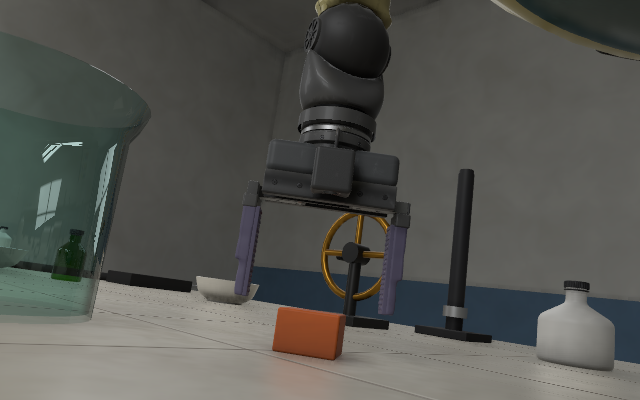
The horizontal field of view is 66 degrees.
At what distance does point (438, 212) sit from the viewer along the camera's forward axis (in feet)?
14.501

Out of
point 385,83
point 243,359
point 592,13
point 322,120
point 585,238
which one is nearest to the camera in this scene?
point 592,13

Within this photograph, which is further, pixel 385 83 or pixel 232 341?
pixel 385 83

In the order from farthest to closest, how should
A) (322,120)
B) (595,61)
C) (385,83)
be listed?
1. (385,83)
2. (595,61)
3. (322,120)

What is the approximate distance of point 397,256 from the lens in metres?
0.415

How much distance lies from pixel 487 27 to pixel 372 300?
2.719 m

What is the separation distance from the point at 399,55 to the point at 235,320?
16.024ft

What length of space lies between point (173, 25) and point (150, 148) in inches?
53.88

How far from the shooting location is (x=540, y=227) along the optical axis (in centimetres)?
379.3

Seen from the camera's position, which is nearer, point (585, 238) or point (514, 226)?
point (585, 238)

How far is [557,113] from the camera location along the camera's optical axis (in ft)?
12.829

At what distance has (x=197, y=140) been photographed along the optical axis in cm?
547.8

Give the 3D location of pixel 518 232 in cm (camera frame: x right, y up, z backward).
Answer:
(155.7, -25.5, -389.7)

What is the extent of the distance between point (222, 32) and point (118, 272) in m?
4.691

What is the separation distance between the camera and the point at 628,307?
3.272 m

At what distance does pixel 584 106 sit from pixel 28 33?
460.2cm

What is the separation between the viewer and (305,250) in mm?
5420

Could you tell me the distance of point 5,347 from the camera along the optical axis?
24.7cm

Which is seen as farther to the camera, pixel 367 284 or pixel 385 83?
pixel 385 83

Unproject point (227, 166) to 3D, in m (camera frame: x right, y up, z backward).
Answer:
(-1.073, 0.389, -5.764)

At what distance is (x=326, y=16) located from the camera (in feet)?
1.424

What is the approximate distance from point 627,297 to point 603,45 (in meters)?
3.704

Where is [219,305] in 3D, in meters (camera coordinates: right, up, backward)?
(-0.215, -0.226, -1.064)
